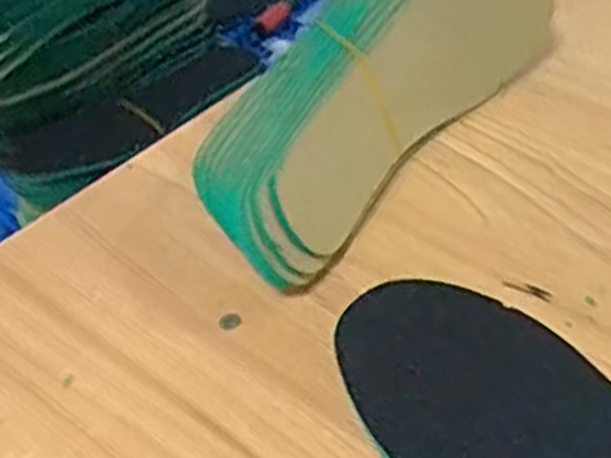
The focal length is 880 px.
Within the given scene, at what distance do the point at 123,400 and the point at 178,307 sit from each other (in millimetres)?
56

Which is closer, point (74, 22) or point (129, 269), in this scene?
point (129, 269)

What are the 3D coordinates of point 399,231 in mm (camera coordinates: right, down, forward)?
(50, 2, 459)

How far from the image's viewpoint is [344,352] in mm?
366

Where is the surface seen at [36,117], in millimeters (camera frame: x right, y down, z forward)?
(-253, -106, 858)

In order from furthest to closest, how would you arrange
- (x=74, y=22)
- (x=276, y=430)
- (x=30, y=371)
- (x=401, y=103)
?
1. (x=74, y=22)
2. (x=401, y=103)
3. (x=30, y=371)
4. (x=276, y=430)

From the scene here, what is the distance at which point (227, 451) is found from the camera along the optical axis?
1.294 feet

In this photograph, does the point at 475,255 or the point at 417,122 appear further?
the point at 417,122

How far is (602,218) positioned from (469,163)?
83 millimetres

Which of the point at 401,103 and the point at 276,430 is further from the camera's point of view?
the point at 401,103

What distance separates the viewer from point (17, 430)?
1.366 ft

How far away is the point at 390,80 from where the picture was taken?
484 mm

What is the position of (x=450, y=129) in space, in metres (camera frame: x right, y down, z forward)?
(0.088, -0.060, 0.524)

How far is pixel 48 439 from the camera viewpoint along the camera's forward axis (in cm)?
41.0

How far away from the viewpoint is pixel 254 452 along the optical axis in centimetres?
39.2

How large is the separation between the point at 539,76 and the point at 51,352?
0.335m

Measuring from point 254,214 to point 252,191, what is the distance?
0.54 inches

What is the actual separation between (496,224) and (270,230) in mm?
126

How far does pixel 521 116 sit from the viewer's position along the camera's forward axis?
20.93 inches

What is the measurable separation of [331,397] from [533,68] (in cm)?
27.2

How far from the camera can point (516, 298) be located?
42.2 cm

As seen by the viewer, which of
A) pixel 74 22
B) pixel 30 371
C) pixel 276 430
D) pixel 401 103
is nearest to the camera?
pixel 276 430

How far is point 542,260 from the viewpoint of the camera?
442 mm
